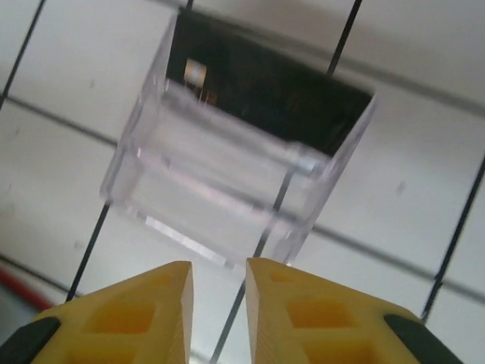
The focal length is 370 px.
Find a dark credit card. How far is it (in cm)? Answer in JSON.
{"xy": [277, 94], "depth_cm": 17.2}
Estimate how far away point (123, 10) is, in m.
0.247
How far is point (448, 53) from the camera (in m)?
0.216
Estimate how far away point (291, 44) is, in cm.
22.9
